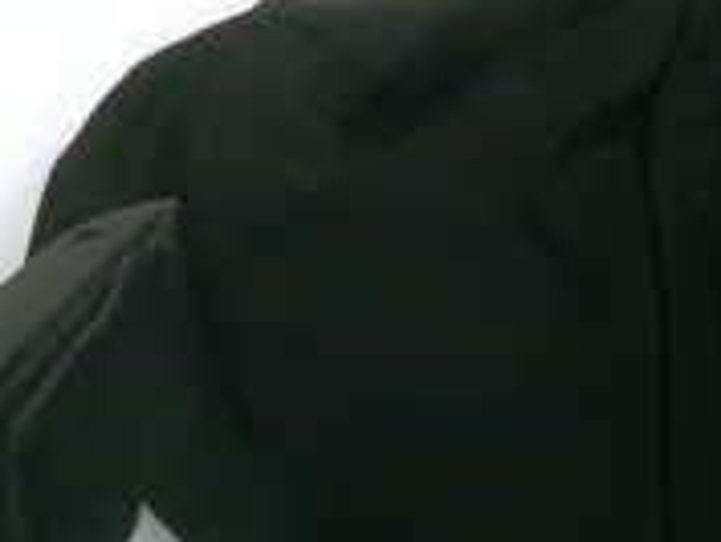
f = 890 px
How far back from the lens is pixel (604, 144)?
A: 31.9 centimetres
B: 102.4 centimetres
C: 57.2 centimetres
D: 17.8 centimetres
D
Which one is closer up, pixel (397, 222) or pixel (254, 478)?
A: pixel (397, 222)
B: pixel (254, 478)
B
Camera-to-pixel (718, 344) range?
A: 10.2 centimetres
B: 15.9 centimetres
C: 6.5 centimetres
B
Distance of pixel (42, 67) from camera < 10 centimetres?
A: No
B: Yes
A
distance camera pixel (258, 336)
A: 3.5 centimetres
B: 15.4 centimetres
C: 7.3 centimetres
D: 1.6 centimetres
B
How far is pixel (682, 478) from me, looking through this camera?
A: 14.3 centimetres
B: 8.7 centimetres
A
